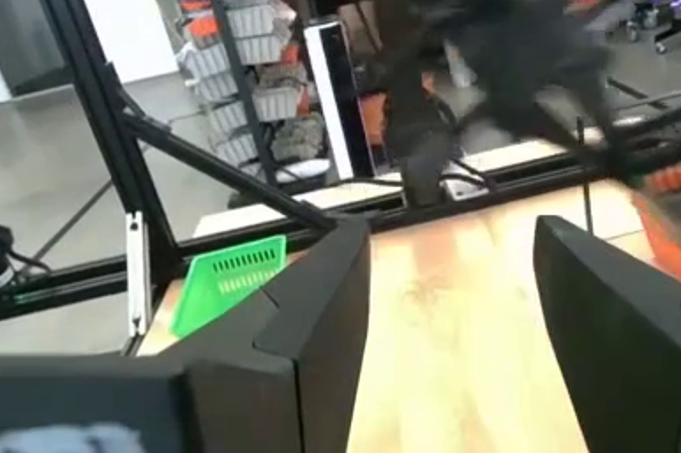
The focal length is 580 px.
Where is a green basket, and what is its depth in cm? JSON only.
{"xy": [230, 270], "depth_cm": 69.2}
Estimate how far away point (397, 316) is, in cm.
58.5
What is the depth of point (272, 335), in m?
0.062
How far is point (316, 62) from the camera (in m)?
2.501
